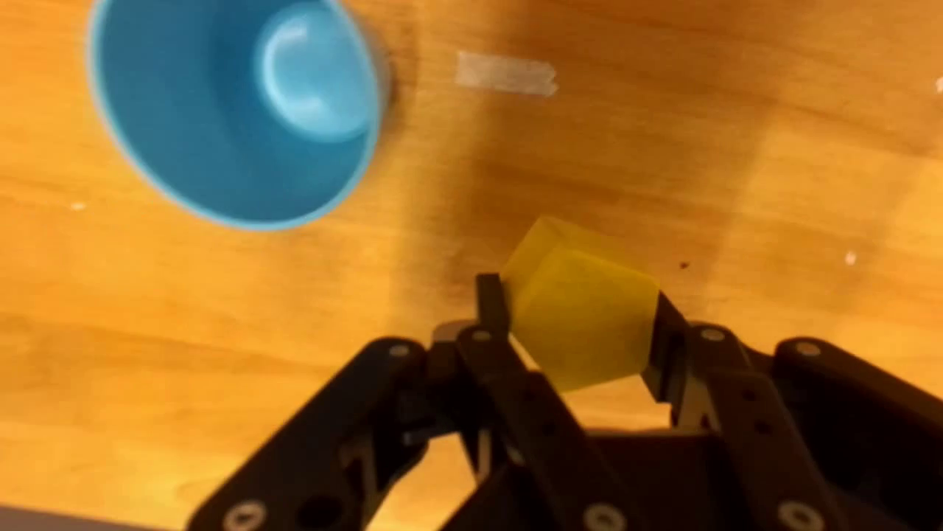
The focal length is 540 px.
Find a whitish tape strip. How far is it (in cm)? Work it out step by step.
Location: (506, 74)
Edges: (456, 68), (554, 80)
Size in the image = sqrt((554 - 456)**2 + (80 - 68)**2) = 99 px
Actual size ~ 4.1 cm
Depth = focal length * actual size / size in the image = 540 * 4.1 / 99 = 22.4 cm
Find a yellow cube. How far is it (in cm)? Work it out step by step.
Location: (590, 317)
Edges: (507, 262), (646, 365)
Size in the image = sqrt((646 - 507)**2 + (365 - 262)**2) = 173 px
Actual size ~ 4.8 cm
Depth = focal length * actual size / size in the image = 540 * 4.8 / 173 = 15.0 cm
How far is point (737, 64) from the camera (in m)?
0.220
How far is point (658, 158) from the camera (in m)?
0.237
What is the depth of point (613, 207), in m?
0.246
